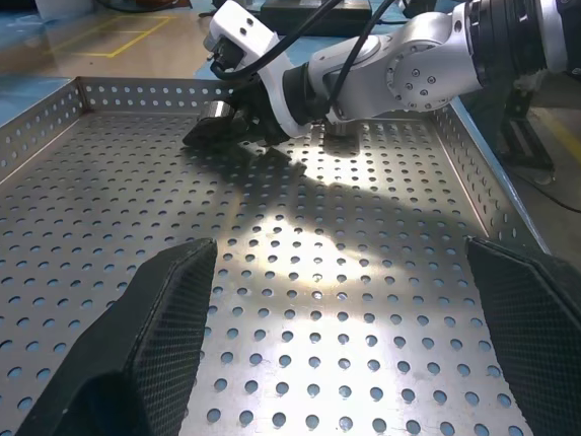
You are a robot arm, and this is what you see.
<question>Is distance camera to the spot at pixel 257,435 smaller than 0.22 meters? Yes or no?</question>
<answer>Yes</answer>
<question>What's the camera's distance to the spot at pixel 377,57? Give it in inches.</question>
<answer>11.6 inches</answer>
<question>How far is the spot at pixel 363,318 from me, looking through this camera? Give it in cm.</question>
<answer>22.4 centimeters</answer>
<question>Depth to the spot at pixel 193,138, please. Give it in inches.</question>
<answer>15.5 inches</answer>
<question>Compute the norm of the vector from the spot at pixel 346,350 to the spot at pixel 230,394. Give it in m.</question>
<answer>0.062 meters</answer>
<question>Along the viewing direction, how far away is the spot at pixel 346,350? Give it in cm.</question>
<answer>20.8 centimeters</answer>
